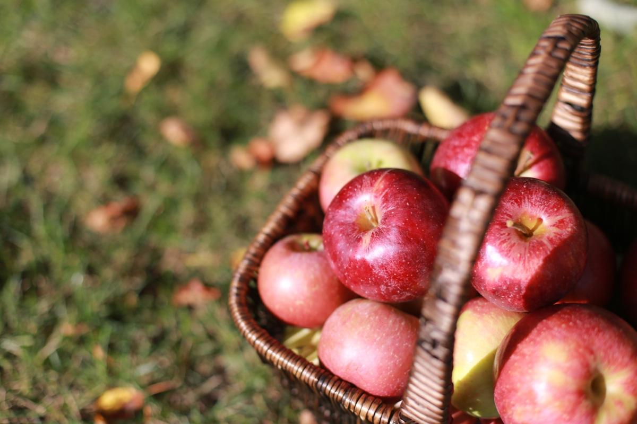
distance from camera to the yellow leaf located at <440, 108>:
56cm
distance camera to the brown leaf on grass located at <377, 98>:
61cm
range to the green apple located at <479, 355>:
38cm
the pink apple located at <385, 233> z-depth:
38cm
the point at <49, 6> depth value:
72cm
